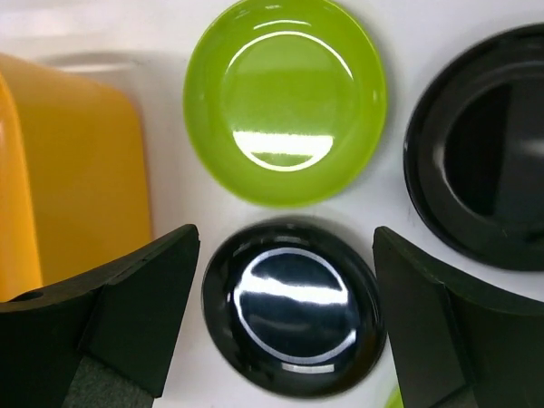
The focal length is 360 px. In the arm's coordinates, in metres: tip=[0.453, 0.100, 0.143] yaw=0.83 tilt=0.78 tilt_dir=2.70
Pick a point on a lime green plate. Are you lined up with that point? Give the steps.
Lime green plate: pixel (285, 91)
Going straight down, the gripper lands at: (334, 195)
Error right in the image ~ -0.039 m
Error up in the image ~ 0.074 m
Image right, in the arm's axes = (cos(yaw), sin(yaw)) = (cos(0.83), sin(0.83)) = (0.675, 0.738)
Image up, in the arm's axes = (-sin(yaw), cos(yaw)) = (-0.738, 0.675)
Move = error right * image right + error up * image up = -0.039 * (0.675, 0.738) + 0.074 * (-0.738, 0.675) = (-0.081, 0.021) m
New position = tip + move = (0.453, 0.100) + (-0.081, 0.021) = (0.372, 0.121) m
Distance to move = sqrt((-0.081)**2 + 0.021**2) = 0.084 m
Lined up (within 0.02 m)? 0.084 >= 0.02, so no
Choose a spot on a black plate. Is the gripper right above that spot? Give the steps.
Black plate: pixel (492, 144)
Going straight down, the gripper lands at: (334, 195)
Error right in the image ~ 0.100 m
Error up in the image ~ 0.036 m
Image right, in the arm's axes = (cos(yaw), sin(yaw)) = (cos(0.83), sin(0.83)) = (0.675, 0.738)
Image up, in the arm's axes = (-sin(yaw), cos(yaw)) = (-0.738, 0.675)
Move = error right * image right + error up * image up = 0.100 * (0.675, 0.738) + 0.036 * (-0.738, 0.675) = (0.041, 0.098) m
New position = tip + move = (0.453, 0.100) + (0.041, 0.098) = (0.494, 0.198) m
Distance to move = sqrt(0.041**2 + 0.098**2) = 0.106 m
Lined up (within 0.02 m)? 0.106 >= 0.02, so no
